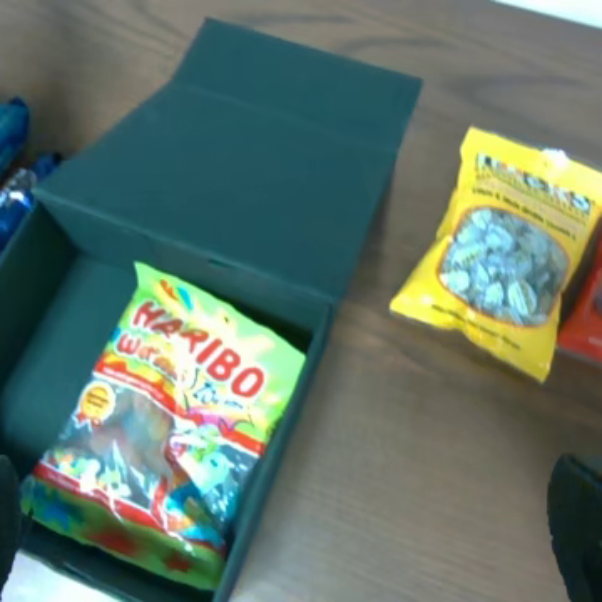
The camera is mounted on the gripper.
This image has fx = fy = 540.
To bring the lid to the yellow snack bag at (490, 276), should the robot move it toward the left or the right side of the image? right
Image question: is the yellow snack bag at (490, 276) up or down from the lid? down
